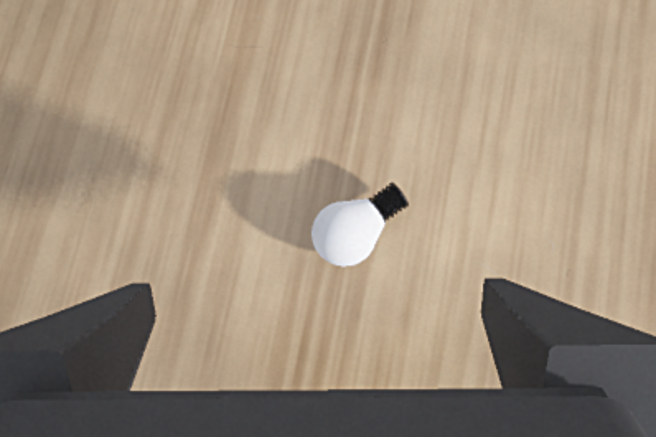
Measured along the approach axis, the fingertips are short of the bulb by 59 mm.
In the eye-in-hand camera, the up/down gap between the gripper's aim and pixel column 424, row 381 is 69 mm down.
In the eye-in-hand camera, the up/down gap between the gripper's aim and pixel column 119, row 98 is 36 mm up.
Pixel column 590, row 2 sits 211 mm from the gripper's fingertips.
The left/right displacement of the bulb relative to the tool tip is 14 mm right.
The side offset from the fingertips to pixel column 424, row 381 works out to 46 mm right.
